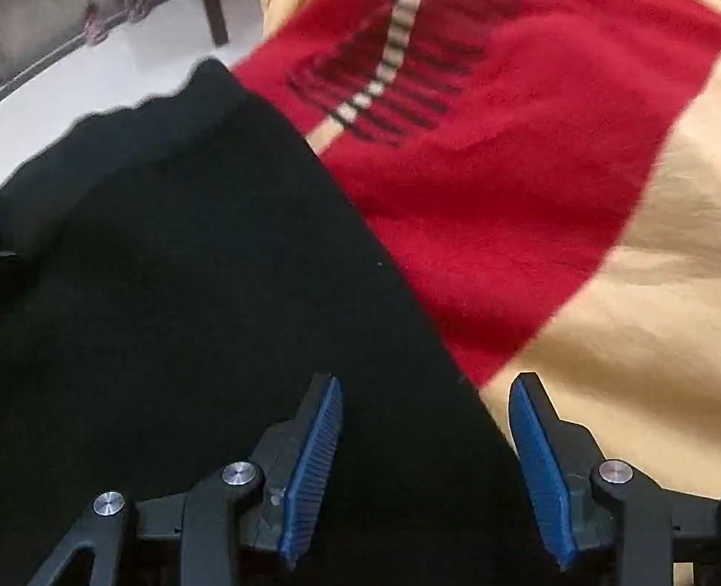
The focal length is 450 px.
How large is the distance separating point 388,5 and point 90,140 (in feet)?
0.52

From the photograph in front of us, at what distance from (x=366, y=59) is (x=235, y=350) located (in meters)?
0.15

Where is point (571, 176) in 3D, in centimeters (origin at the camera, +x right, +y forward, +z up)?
(7.0, 13.7, 3.9)

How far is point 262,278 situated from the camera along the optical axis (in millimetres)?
152

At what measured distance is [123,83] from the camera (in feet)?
3.97

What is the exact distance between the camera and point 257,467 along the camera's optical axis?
78 mm

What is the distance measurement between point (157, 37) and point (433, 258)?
1.68m

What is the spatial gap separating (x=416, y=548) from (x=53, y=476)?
12.5 cm

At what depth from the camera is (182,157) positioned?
0.18m

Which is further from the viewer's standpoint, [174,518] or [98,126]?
[98,126]

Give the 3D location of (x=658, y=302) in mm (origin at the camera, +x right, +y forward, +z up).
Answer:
(93, 121, -4)

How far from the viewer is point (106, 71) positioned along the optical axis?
4.192ft

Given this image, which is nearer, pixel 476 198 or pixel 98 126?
pixel 476 198

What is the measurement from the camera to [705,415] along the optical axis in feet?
0.35

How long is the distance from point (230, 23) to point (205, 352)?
5.022 ft

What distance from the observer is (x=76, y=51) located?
1420 millimetres

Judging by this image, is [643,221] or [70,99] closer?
[643,221]

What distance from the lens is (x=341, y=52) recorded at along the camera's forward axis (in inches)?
8.31

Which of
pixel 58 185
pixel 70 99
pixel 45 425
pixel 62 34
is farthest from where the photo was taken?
pixel 62 34

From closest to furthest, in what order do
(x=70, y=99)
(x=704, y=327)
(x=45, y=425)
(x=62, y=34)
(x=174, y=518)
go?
(x=174, y=518) < (x=704, y=327) < (x=45, y=425) < (x=70, y=99) < (x=62, y=34)

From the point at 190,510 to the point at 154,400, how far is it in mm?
76

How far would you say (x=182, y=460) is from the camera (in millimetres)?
125

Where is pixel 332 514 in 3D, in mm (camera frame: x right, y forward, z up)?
(-9, 112, -59)
